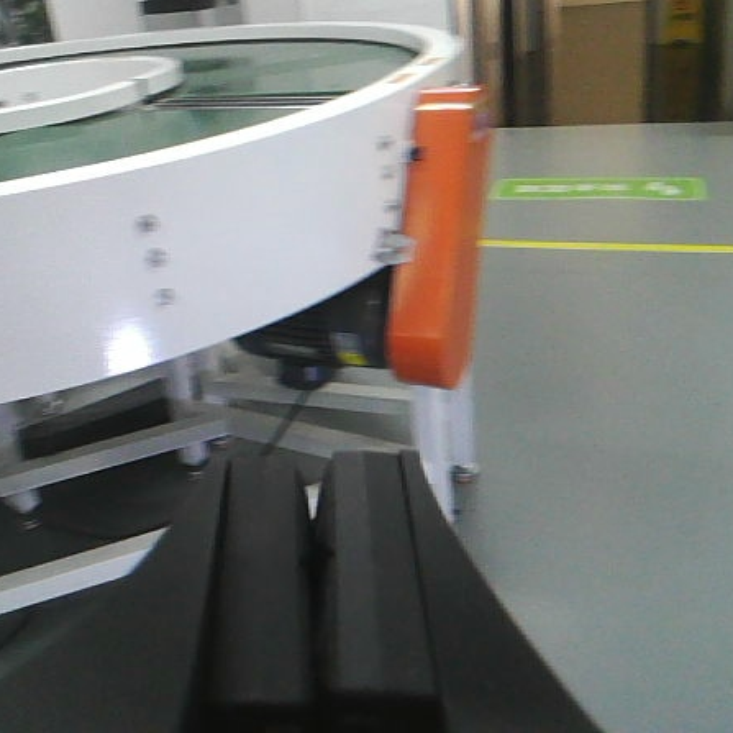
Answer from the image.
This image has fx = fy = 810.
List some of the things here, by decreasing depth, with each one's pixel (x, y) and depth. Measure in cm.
black electric motor: [348, 328], 116.5 cm
orange plastic guard: [432, 320], 109.6 cm

